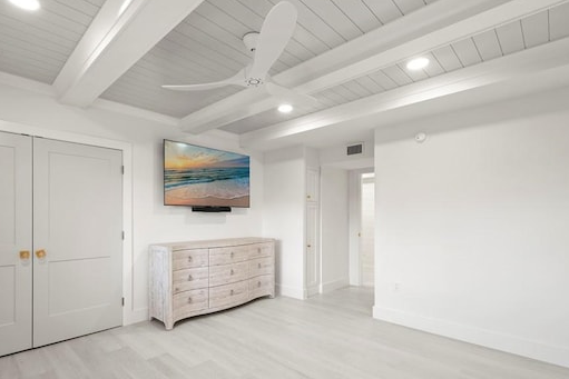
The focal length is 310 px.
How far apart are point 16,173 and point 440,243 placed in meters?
4.31

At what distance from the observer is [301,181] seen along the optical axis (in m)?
4.79

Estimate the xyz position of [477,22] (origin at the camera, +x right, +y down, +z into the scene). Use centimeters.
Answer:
(119, -104, 209)

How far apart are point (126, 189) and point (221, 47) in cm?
203

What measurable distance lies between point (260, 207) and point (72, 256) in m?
2.86

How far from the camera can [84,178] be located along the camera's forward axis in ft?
10.2

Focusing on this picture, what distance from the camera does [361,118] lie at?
11.8ft

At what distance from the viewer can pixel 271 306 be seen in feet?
13.9

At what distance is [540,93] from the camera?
9.85ft

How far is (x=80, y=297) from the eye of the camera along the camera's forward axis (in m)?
3.02

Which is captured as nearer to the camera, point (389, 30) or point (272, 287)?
point (389, 30)

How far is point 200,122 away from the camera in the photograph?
3.79 metres

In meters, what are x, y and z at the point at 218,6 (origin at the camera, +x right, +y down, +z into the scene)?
(-0.42, -1.16, 1.99)

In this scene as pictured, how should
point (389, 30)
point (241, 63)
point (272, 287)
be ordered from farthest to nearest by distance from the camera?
point (272, 287)
point (241, 63)
point (389, 30)

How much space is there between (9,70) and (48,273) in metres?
1.92

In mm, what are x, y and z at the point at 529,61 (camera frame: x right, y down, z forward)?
(1889, -983, 2606)

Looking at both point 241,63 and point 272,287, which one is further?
point 272,287

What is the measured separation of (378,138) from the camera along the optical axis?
397 centimetres

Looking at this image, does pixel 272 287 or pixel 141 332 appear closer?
pixel 141 332

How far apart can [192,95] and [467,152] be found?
295 cm

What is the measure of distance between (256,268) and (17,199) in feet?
9.49

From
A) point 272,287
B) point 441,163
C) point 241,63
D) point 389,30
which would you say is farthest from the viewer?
point 272,287

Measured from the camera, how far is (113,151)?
3.38 m
